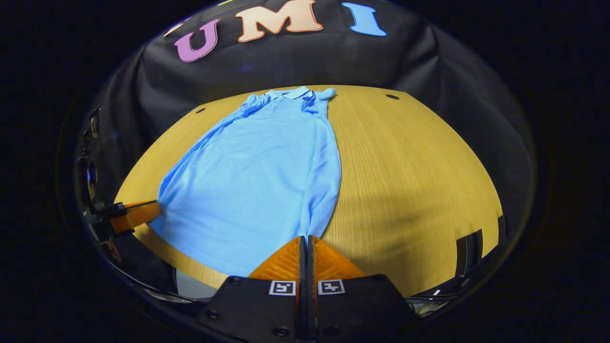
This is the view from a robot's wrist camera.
**Looking at this photo, is the surface at 281,179 or the surface at 339,209 farther from where the picture was taken? Reply in plain English.**
I'd go with the surface at 281,179.

**The surface at 271,265 vs the surface at 357,194, which is nearer the lens? Reply in plain English.**
The surface at 271,265.

**I want to know how far the surface at 229,254 is from the surface at 339,209. Reply in plain English.**
~14.5 cm

**please estimate depth for the surface at 398,197
Reply in plain English.**
Estimated at 17.2 cm.

**I need to know if the surface at 229,254 is closer than 6 cm to the camera.**
No

**Now find how far the surface at 281,179 is from the surface at 271,265. Reply in plain English.**
I get 13.8 cm.

**From this vantage point, how far off is the surface at 378,266? Reply in plain English.**
It's about 11.9 cm away.

